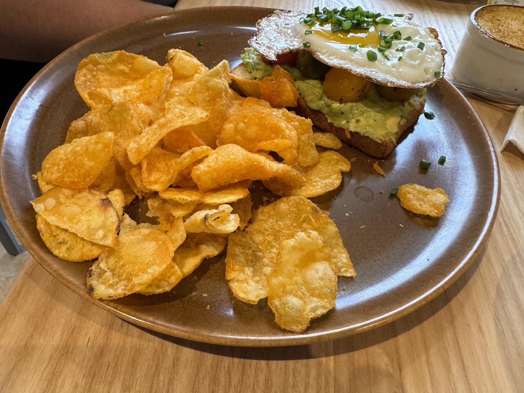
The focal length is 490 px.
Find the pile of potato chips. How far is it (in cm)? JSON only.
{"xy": [193, 185], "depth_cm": 25.7}
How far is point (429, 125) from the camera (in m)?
0.319
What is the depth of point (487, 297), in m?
0.252
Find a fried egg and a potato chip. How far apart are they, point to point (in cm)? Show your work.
Fried egg: at (357, 47), depth ≈ 29.9 cm
Potato chip: at (269, 239), depth ≈ 24.4 cm
Difference in the image plane ≈ 12.5 cm
Depth difference = 29.9 − 24.4 = 5.5 cm
Total distance = √(difference in the image plane² + depth difference²) = √(12.5² + 5.5²) = 13.7 cm
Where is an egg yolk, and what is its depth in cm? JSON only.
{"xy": [349, 36], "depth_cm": 30.3}
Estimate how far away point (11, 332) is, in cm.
22.5
